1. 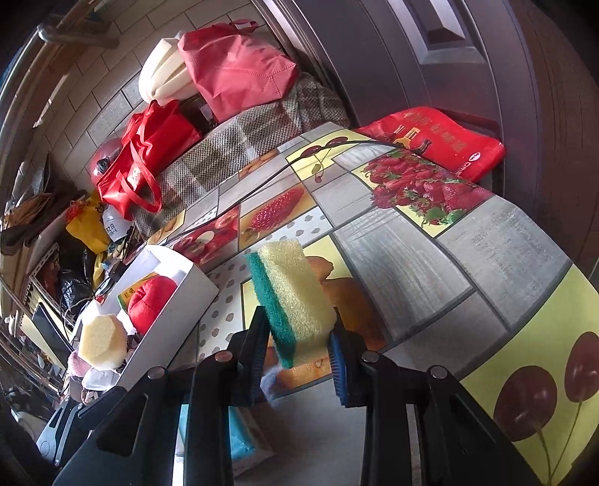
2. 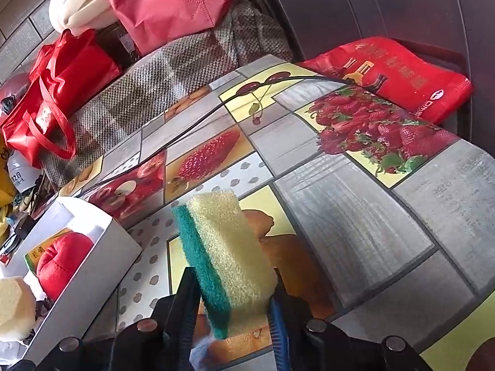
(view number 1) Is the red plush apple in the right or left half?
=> Left.
